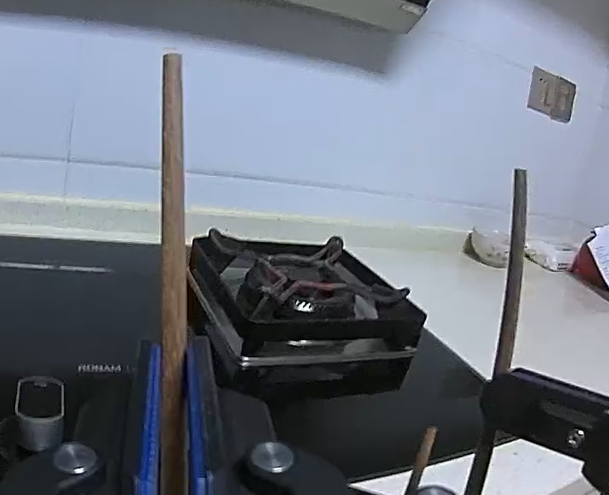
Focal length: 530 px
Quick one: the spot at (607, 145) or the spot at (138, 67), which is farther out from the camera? The spot at (607, 145)
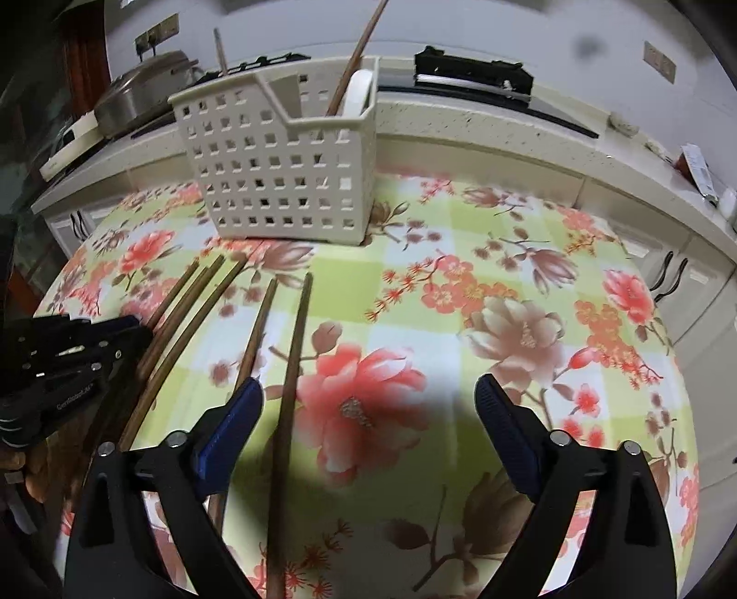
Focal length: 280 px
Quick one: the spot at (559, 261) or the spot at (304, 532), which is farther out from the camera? The spot at (559, 261)
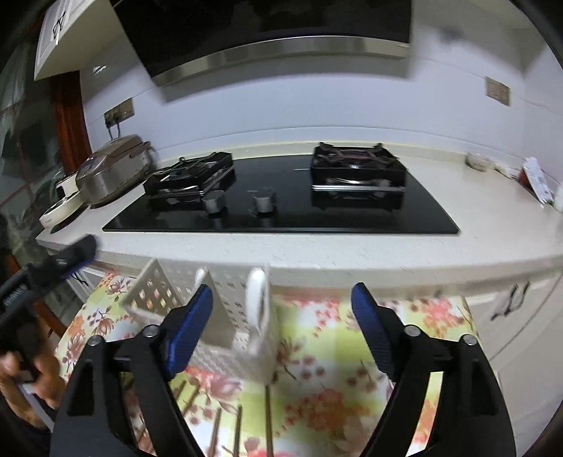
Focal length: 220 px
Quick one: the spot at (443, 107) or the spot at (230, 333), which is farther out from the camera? The spot at (443, 107)
